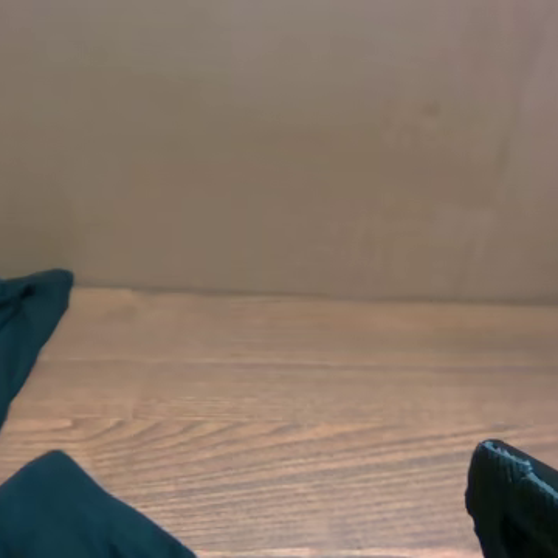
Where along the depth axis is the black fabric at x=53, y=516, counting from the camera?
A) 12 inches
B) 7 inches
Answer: A
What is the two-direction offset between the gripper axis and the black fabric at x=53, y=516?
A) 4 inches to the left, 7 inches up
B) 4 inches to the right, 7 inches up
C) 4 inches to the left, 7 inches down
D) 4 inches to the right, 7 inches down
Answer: C
